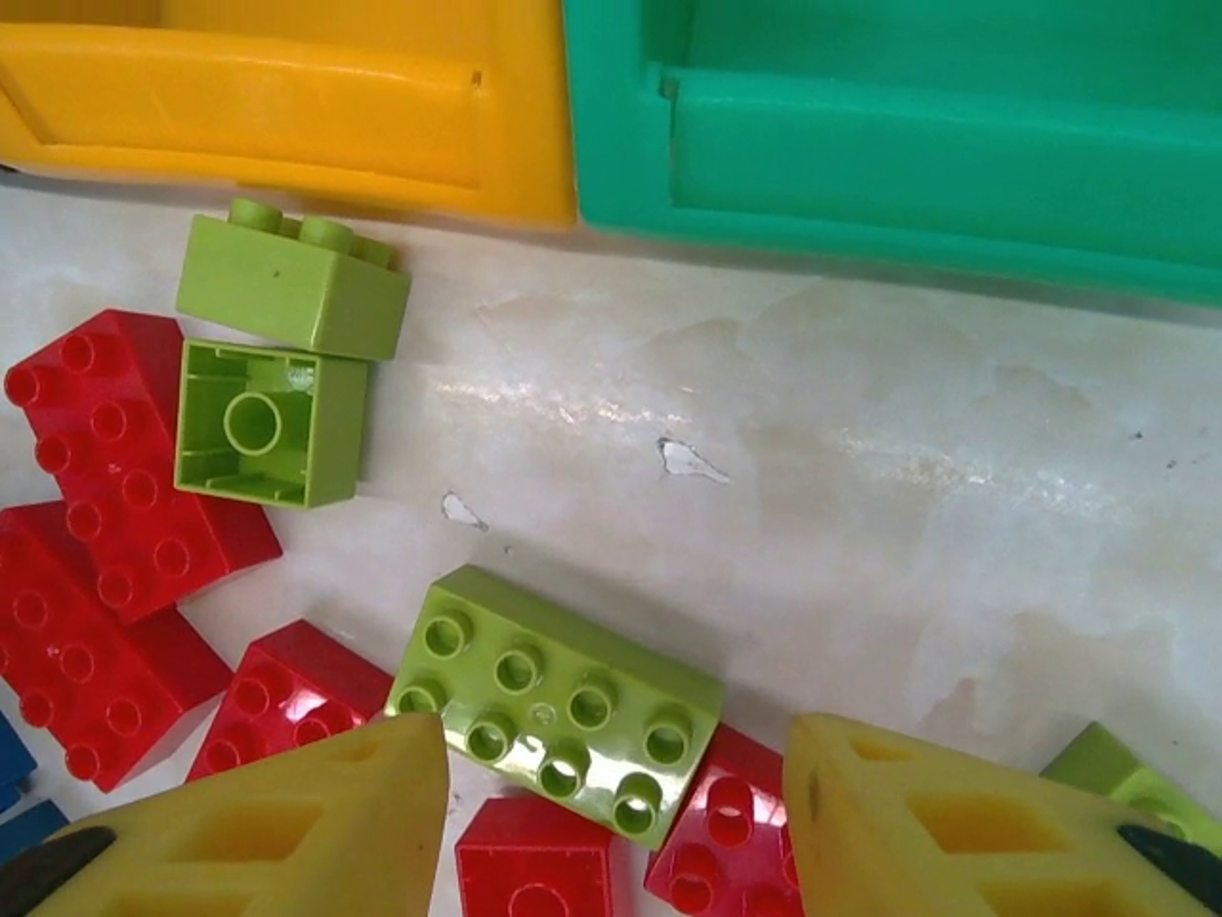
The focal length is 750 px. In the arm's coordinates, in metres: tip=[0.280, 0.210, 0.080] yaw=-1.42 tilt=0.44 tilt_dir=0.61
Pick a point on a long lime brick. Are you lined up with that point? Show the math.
Long lime brick: at (554, 698)
Going straight down, the gripper lands at: (681, 611)
Offset right in the image ≈ -0.023 m
Offset up in the image ≈ -0.014 m
Image right, in the arm's axes = (cos(yaw), sin(yaw)) = (cos(-1.42), sin(-1.42)) = (0.150, -0.989)
Image up, in the arm's axes = (-sin(yaw), cos(yaw)) = (0.989, 0.150)
Move = offset right × image right + offset up × image up = -0.023 × (0.150, -0.989) + (-0.014) × (0.989, 0.150) = (-0.017, 0.021) m
Goal = tip + move = (0.280, 0.210) + (-0.017, 0.021) = (0.263, 0.231) m
Distance to move = √((-0.017)² + 0.021²) = 0.027 m
Lined up (within 0.02 m)? 0.027 ≥ 0.02, so no
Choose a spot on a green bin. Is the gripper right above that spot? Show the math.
Green bin: at (917, 115)
Going straight down, the gripper lands at: (681, 611)
Offset right in the image ≈ 0.039 m
Offset up in the image ≈ 0.084 m
Image right, in the arm's axes = (cos(yaw), sin(yaw)) = (cos(-1.42), sin(-1.42)) = (0.150, -0.989)
Image up, in the arm's axes = (-sin(yaw), cos(yaw)) = (0.989, 0.150)
Move = offset right × image right + offset up × image up = 0.039 × (0.150, -0.989) + 0.084 × (0.989, 0.150) = (0.089, -0.026) m
Goal = tip + move = (0.280, 0.210) + (0.089, -0.026) = (0.369, 0.184) m
Distance to move = √(0.089² + (-0.026)²) = 0.093 m
Lined up (within 0.02 m)? 0.093 ≥ 0.02, so no
